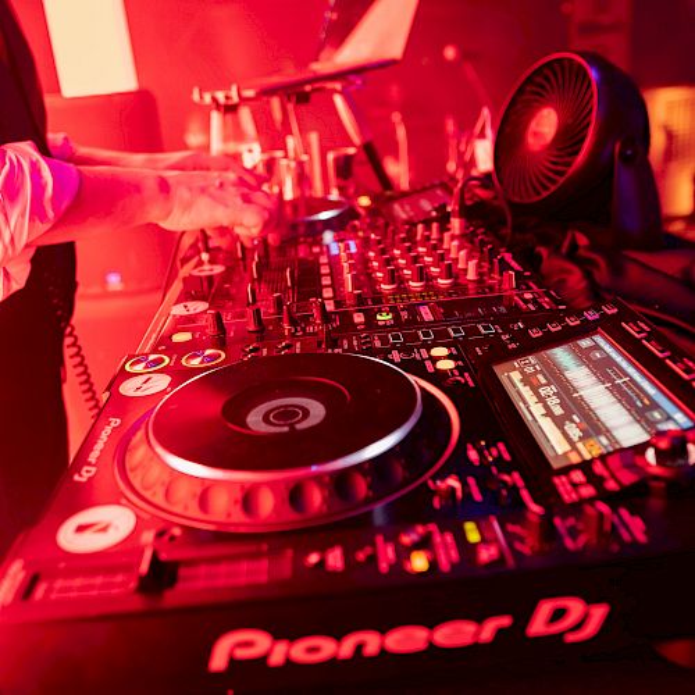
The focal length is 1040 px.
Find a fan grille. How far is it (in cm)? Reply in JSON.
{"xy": [542, 134], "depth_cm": 112.7}
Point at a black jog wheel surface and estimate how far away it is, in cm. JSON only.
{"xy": [287, 442], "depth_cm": 69.8}
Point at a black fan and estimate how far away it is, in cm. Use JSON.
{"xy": [580, 148], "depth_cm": 106.5}
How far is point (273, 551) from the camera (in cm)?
65.8
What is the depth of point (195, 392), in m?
0.758
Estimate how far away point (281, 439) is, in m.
0.701
